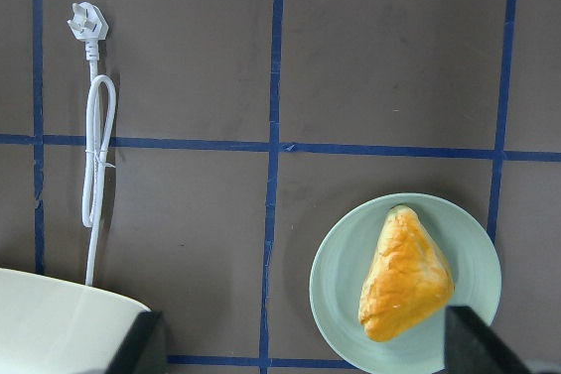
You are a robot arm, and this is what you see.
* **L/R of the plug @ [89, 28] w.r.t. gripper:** left
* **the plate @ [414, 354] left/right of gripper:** right
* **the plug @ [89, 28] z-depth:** 45.4 cm
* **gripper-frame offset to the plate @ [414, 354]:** right: 14.6 cm, down: 19.2 cm, forward: 32.0 cm
